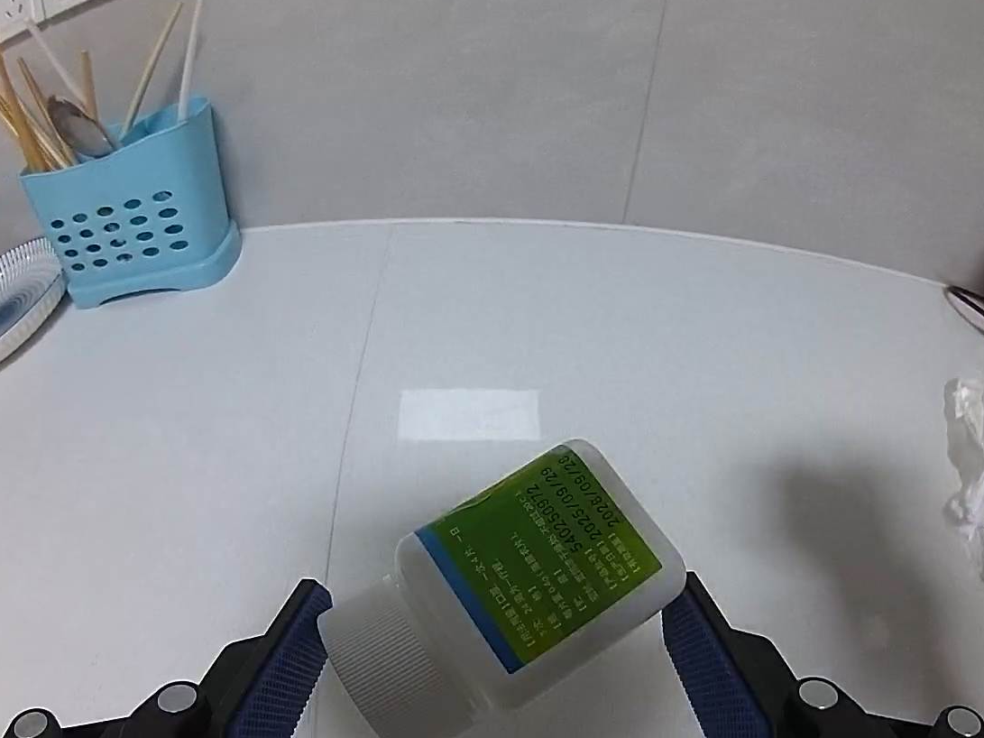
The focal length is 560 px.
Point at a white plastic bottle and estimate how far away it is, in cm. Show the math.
Position in the image: (537, 573)
Edges: (442, 516), (553, 683)
Apparent size = √((553 - 442)² + (683 - 516)²) = 201 px
True size ≈ 3.8 cm
Distance from the camera = focal length · true size / apparent size = 560 · 3.8 / 201 = 10.6 cm
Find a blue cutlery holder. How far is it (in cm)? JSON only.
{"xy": [136, 218], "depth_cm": 31.6}
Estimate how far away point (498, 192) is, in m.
0.414
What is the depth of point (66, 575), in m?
0.231
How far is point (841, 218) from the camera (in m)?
0.418
